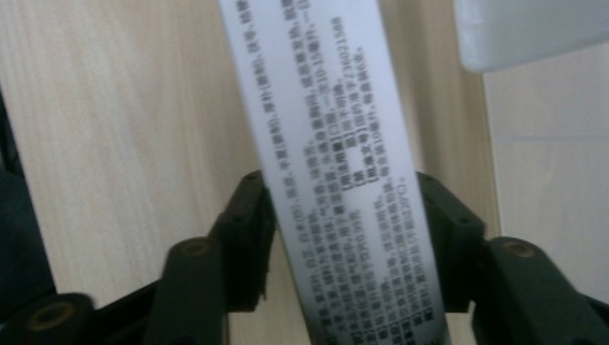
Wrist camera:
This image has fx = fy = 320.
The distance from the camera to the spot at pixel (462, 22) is 9.5 centimeters.
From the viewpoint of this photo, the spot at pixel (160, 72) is 14.4 centimeters away.
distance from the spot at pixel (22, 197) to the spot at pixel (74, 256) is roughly 12.9 centimeters
